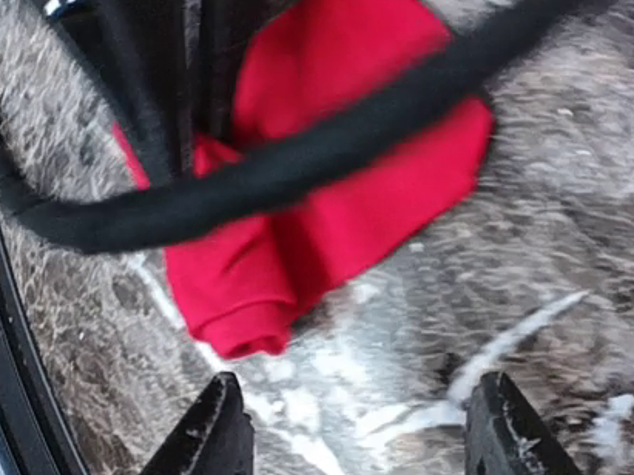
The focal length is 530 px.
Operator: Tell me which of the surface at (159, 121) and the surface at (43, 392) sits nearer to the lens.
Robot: The surface at (159, 121).
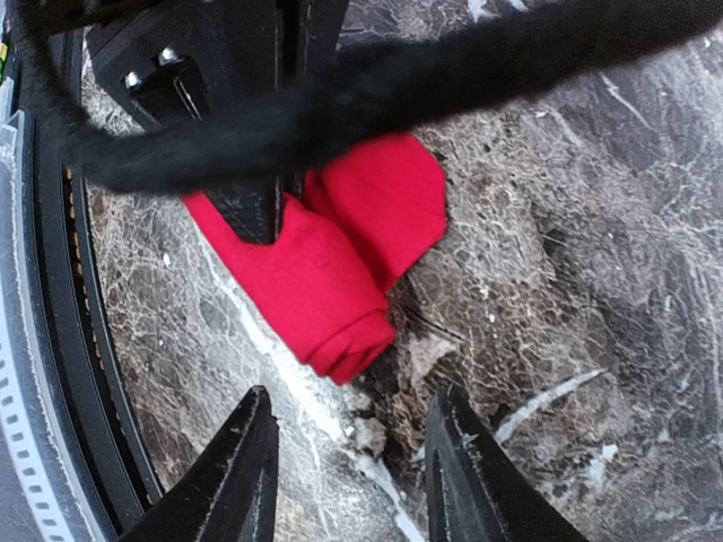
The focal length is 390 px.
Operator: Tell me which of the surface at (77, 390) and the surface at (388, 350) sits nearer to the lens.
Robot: The surface at (388, 350).
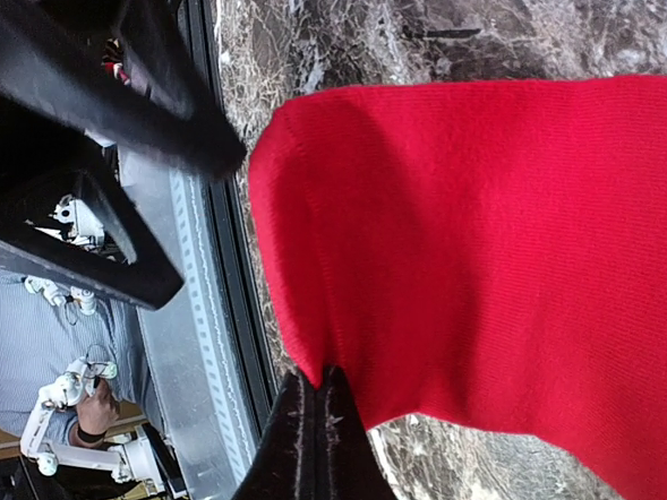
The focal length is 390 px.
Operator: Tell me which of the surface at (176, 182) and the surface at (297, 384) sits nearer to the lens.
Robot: The surface at (297, 384).
